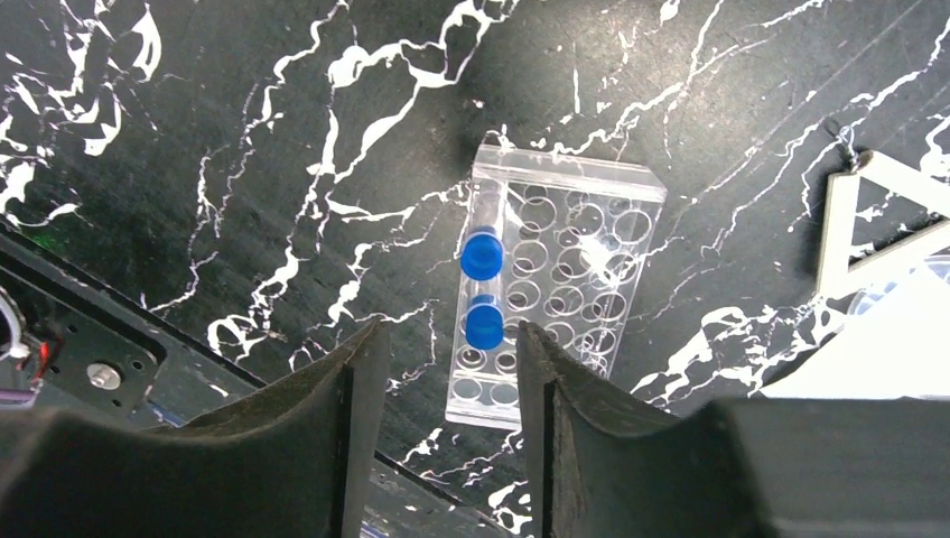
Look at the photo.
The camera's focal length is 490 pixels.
(1) From the camera's view, does putting your hand on the left side of the blue cap at (483, 252) and pushing move the blue cap at (483, 252) toward the white triangle?
Solution: yes
(2) For an arm entering from the left edge of the camera's view, which of the white triangle or the blue cap at (483, 252) is first in line?
Solution: the blue cap
(3) Imagine walking toward the camera from a point far beyond both objects along its line of sight. Which would you reach second, the blue cap at (483, 252) or the white triangle?
Solution: the blue cap
